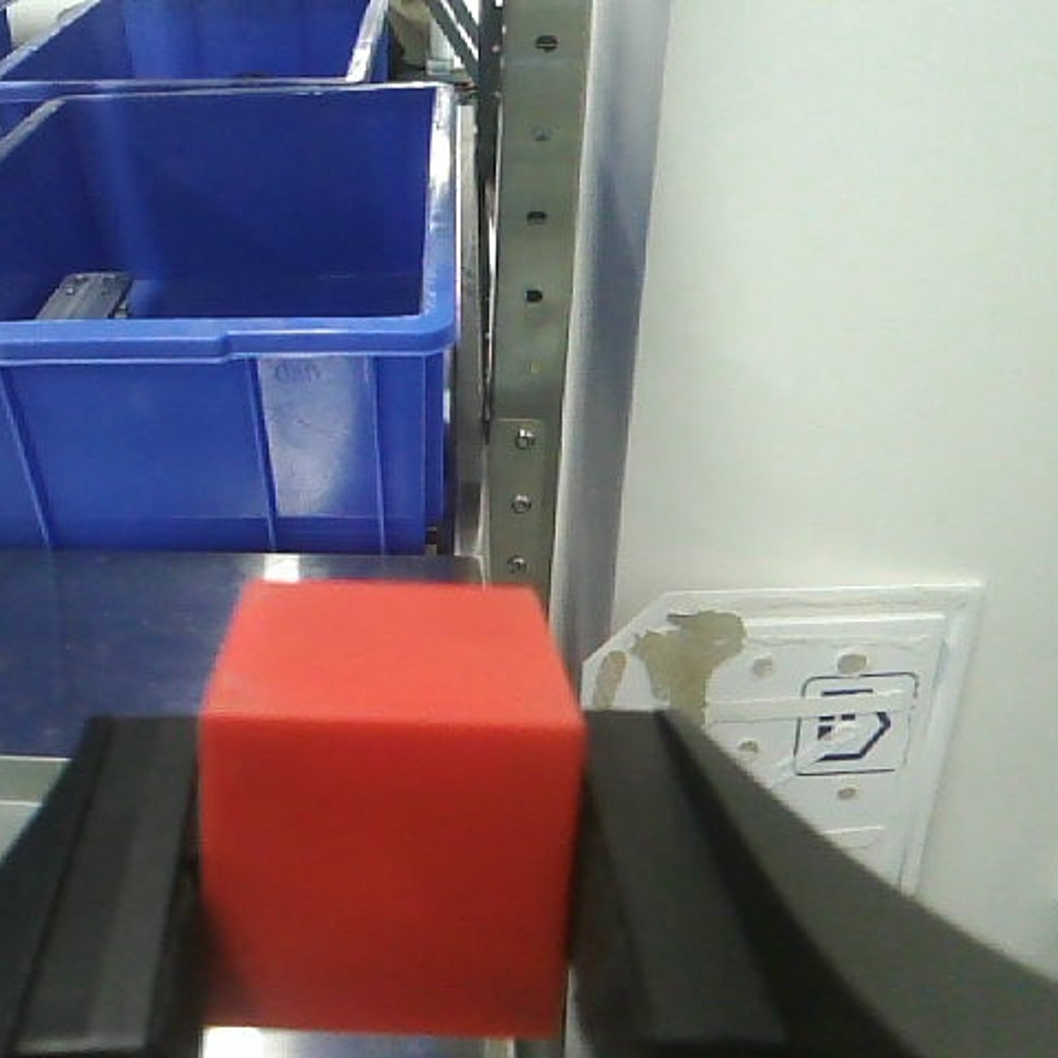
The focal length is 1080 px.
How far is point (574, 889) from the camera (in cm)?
10.3
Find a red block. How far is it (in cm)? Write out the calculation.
Pixel: (391, 750)
Edges: (201, 801), (573, 815)
Size in the image = √((573 − 201)² + (815 − 801)²) = 372 px
Actual size ≈ 3.2 cm
Depth = focal length × actual size ÷ size in the image = 1080 × 3.2 ÷ 372 = 9.3 cm
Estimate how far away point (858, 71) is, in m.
0.665
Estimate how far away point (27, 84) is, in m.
0.957
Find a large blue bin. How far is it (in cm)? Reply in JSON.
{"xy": [258, 413], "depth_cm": 57.5}
